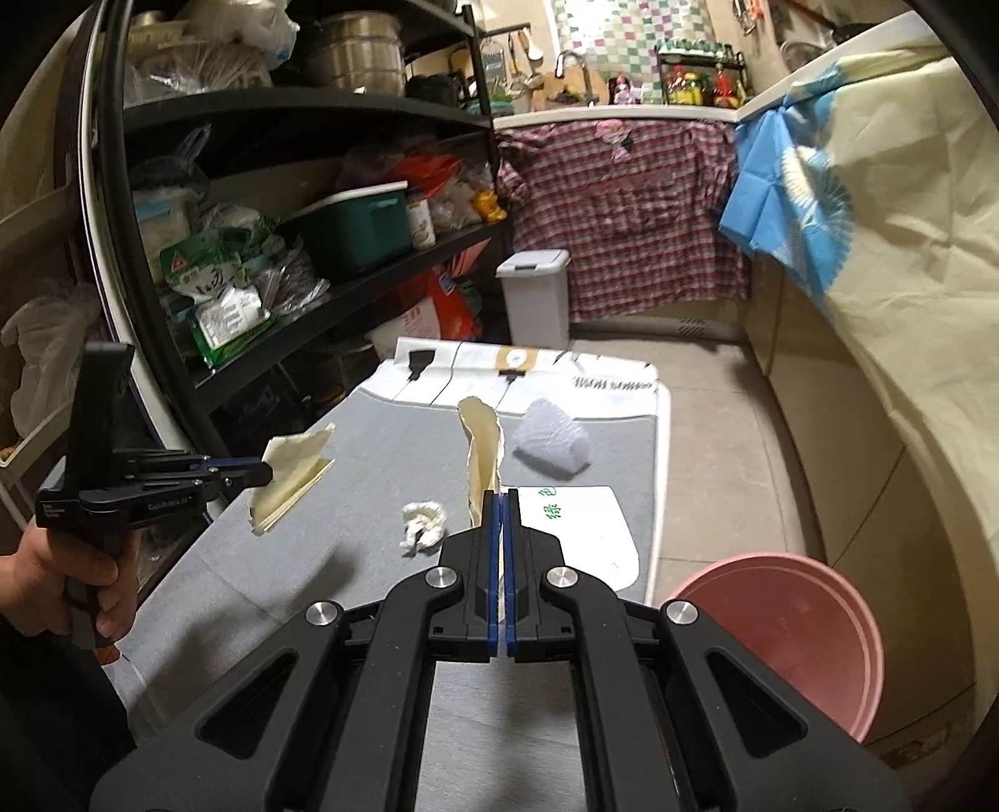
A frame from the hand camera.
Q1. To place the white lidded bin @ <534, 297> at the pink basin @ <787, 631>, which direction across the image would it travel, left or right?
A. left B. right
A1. B

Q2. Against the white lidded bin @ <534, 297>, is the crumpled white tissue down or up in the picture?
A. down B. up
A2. A

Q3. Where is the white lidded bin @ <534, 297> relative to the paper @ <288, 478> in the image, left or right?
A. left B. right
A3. B

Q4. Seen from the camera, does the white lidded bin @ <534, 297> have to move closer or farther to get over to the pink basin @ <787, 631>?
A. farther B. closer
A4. B

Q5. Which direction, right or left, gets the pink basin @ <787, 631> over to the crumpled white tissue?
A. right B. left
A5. B

